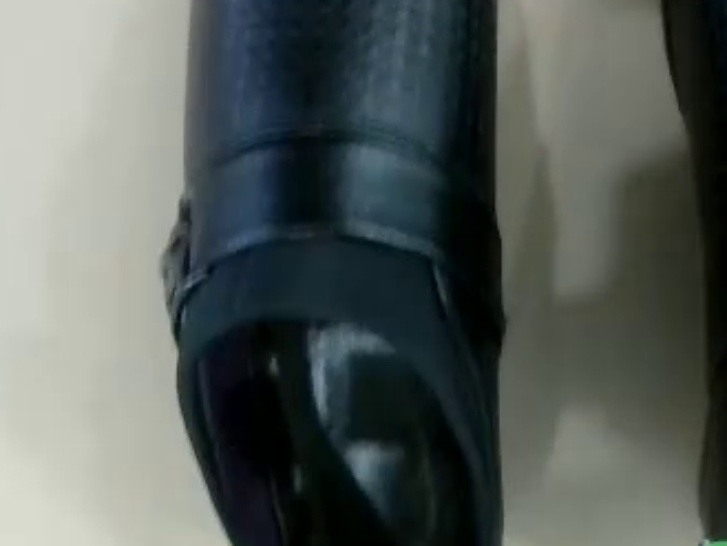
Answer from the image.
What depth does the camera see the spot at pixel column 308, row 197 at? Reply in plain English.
The range from the camera to the spot at pixel column 308, row 197 is 159 mm.
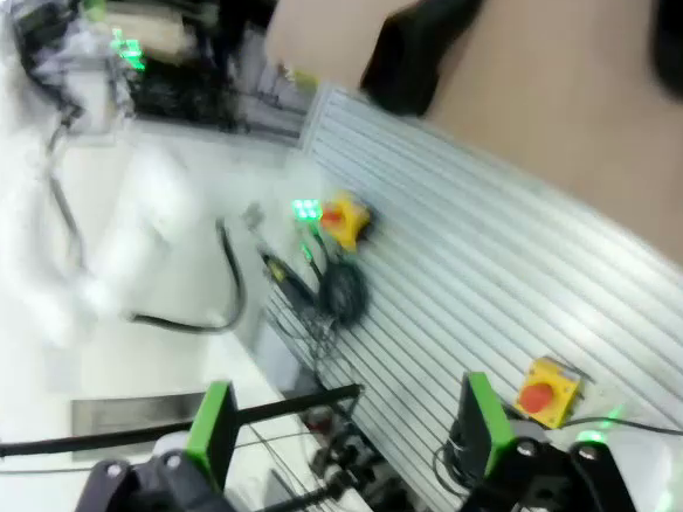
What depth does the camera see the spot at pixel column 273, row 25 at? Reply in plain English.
The range from the camera to the spot at pixel column 273, row 25 is 868 mm.
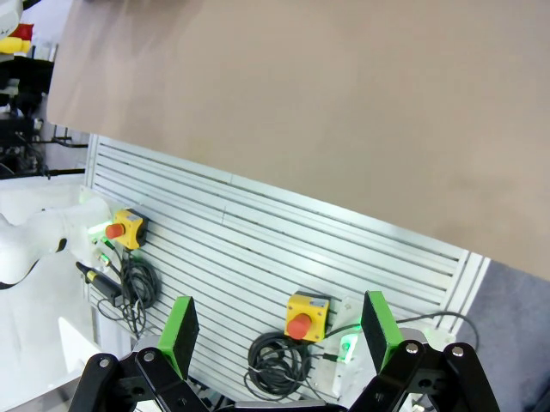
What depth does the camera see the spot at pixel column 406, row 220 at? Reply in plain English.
The range from the camera to the spot at pixel column 406, row 220 is 399 mm.
